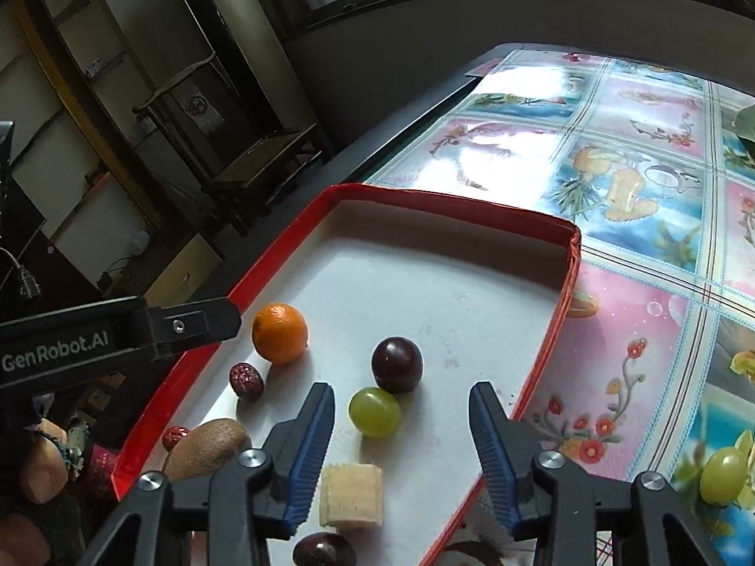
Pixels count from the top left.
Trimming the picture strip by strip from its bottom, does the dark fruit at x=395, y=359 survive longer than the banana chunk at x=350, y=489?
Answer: Yes.
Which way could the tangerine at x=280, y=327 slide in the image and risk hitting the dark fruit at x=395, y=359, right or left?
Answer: Right.
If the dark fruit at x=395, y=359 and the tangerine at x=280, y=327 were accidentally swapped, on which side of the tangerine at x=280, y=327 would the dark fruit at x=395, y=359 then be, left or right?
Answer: Left.
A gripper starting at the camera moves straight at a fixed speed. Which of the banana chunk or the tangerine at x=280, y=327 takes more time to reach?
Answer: The tangerine.
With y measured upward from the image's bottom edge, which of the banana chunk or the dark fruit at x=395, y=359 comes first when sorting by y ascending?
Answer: The banana chunk.
